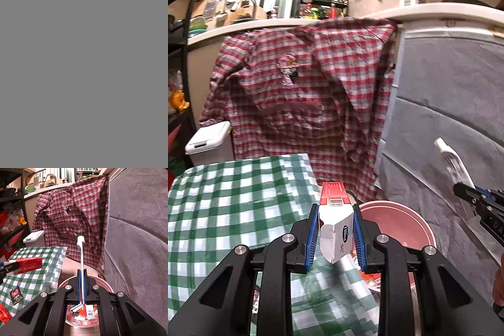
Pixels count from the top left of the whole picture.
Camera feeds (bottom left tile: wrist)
Measure the straight-line distance from the pink basin located at (x=107, y=285) to the surface at (x=16, y=235). Measure in meters. No need to be exact. Format: JSON -> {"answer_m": 0.90}
Tell me the distance from the camera to the pink basin located at (x=107, y=285). Measure in meters. No need to be exact. Format: JSON -> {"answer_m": 0.32}
Between the white squeezed-out tube located at (x=81, y=250) and the red plaid shirt located at (x=76, y=213), which is at greater depth? Format: JSON -> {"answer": "red plaid shirt"}
Tell me if the grey woven fabric panel located at (x=146, y=232) is farther away than the surface at (x=115, y=226). Format: JSON -> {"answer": false}
